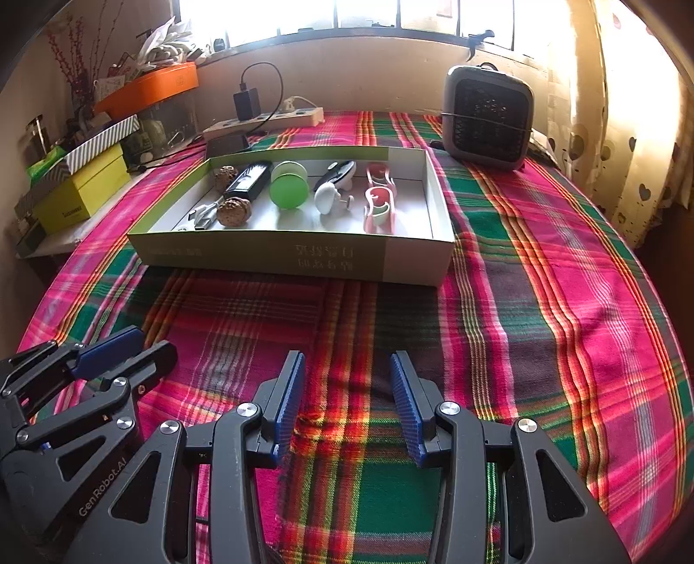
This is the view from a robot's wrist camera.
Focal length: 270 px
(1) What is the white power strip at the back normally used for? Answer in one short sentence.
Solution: It is used to plug in several electrical devices at once.
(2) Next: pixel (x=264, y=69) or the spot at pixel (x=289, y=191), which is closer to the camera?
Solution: Depth-wise, of pixel (x=264, y=69) and the spot at pixel (x=289, y=191), the nearer is the spot at pixel (x=289, y=191).
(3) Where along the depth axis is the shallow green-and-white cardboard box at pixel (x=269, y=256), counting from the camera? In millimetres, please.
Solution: By my estimate, the shallow green-and-white cardboard box at pixel (x=269, y=256) is 156 mm from the camera.
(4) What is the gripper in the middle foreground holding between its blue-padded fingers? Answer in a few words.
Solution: Nothing, it's empty
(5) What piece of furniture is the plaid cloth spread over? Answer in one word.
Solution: Table
